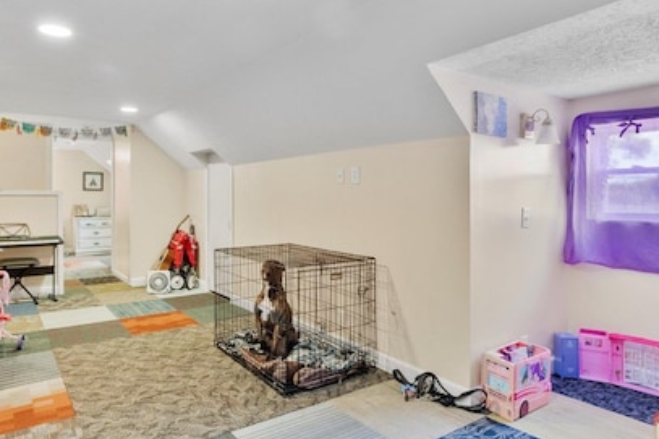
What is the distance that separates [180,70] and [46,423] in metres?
2.69

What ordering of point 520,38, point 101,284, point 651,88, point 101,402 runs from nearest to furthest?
point 520,38
point 101,402
point 651,88
point 101,284

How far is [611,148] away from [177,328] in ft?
13.6

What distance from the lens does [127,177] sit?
20.8 feet

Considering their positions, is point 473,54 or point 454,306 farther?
point 454,306

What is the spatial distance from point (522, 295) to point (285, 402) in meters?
1.88

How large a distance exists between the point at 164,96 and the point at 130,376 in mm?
2709

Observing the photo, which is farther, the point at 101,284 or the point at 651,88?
the point at 101,284

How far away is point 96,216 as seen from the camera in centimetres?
897

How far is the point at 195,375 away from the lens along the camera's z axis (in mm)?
3343

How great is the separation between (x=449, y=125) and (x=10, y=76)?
12.3 ft

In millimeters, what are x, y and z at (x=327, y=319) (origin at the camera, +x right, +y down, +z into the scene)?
(-37, 897, 4075)

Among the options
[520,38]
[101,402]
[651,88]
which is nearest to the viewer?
[520,38]

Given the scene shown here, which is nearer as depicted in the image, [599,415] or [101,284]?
[599,415]

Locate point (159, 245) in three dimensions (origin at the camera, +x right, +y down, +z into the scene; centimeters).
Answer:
(-260, 39, 655)

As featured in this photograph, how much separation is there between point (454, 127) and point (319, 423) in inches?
80.3

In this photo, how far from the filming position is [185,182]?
6.74m

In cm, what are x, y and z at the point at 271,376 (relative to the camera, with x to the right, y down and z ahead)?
(-44, 114, 327)

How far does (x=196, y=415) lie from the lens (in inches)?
109

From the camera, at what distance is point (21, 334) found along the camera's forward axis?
4.01m

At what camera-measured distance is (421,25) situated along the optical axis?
7.88ft

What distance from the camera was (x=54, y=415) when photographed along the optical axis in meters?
2.68

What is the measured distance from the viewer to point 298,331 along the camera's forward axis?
3904mm
